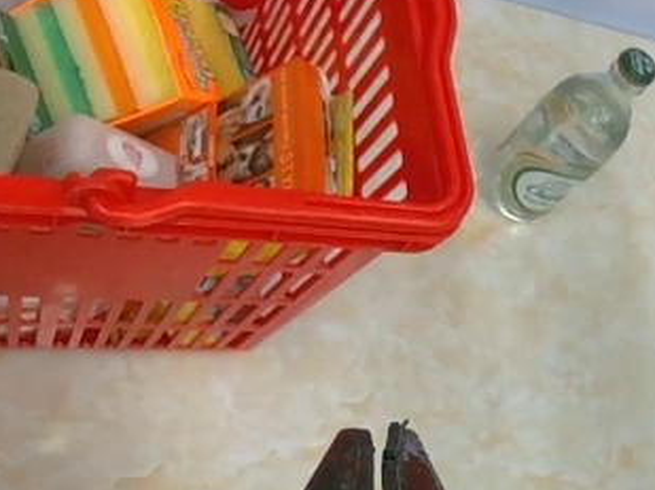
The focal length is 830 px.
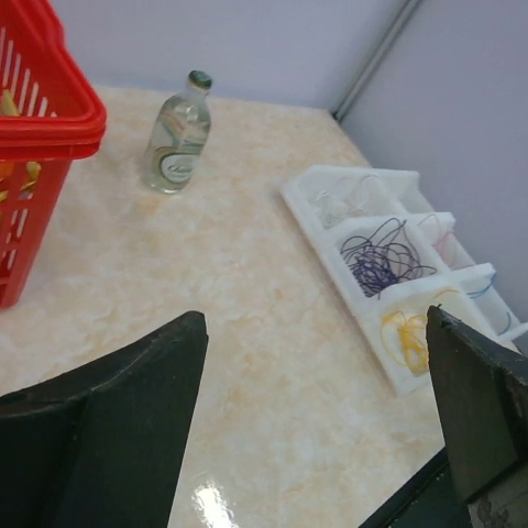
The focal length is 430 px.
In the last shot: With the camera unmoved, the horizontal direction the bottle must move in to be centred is right.
